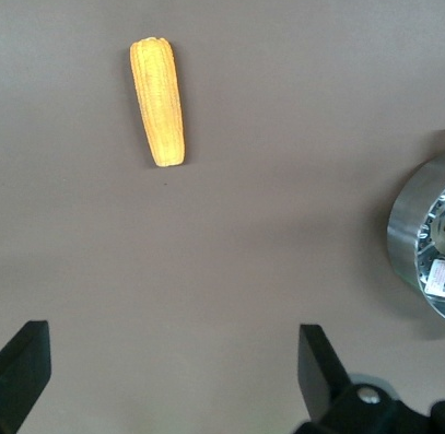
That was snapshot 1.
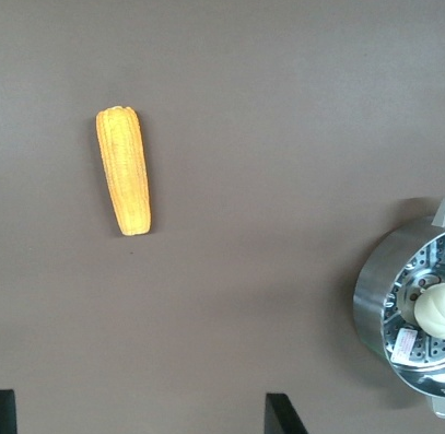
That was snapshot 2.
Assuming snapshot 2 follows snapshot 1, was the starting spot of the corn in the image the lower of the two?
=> no
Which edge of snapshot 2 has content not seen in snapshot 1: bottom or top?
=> top
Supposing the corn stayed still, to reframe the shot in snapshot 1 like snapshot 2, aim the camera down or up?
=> up
